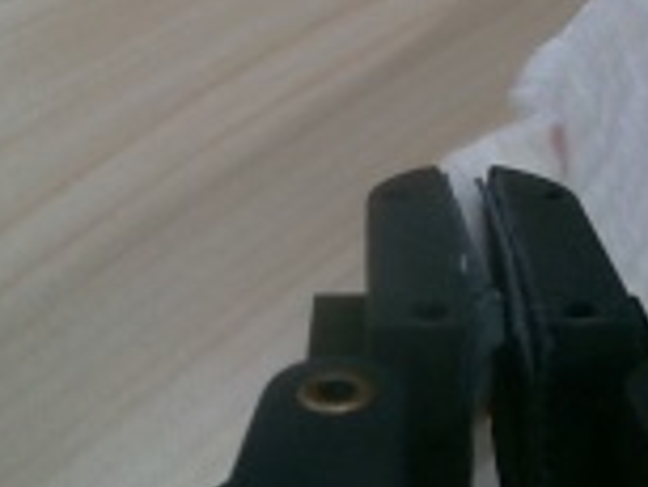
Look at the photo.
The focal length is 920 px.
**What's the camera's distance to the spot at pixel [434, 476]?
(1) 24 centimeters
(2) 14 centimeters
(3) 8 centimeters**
3

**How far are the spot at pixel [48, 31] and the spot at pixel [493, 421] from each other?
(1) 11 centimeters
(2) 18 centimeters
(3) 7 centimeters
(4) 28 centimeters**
2

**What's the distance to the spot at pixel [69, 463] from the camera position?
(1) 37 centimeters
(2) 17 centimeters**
2

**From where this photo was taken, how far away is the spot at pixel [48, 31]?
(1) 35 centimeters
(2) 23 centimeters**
2

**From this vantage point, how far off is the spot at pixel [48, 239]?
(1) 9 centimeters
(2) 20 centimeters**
2

